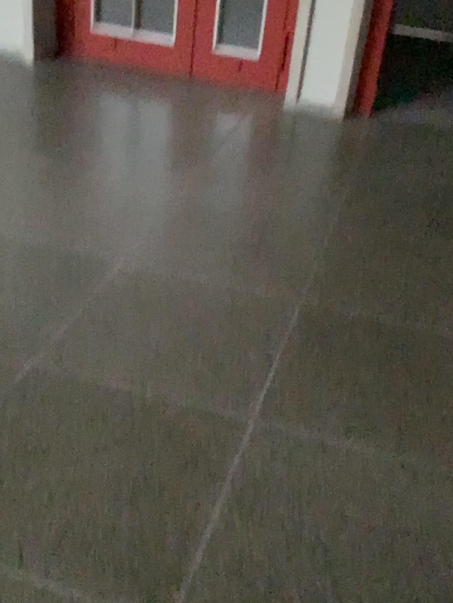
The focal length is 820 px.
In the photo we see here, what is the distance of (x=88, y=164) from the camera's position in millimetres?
3609

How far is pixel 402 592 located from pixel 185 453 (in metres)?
0.63

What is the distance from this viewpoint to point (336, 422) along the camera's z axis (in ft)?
7.47

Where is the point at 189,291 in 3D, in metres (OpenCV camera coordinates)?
(-0.13, -0.03, 2.77)

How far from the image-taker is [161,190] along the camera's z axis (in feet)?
11.3

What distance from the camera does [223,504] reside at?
1.97 m

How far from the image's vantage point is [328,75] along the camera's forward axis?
14.6ft

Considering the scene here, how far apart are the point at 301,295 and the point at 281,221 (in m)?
0.55

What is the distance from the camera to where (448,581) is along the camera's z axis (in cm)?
184

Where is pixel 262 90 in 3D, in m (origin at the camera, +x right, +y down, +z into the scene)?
(0.21, -1.26, 4.82)

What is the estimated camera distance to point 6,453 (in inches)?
80.0

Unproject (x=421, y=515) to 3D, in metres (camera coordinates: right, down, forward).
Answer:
(0.47, 0.52, 2.01)

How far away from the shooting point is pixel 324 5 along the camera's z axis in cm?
433

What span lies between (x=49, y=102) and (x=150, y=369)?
236 centimetres

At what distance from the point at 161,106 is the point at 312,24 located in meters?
0.95

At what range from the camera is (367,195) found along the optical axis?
3.62m

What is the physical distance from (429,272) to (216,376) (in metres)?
1.09
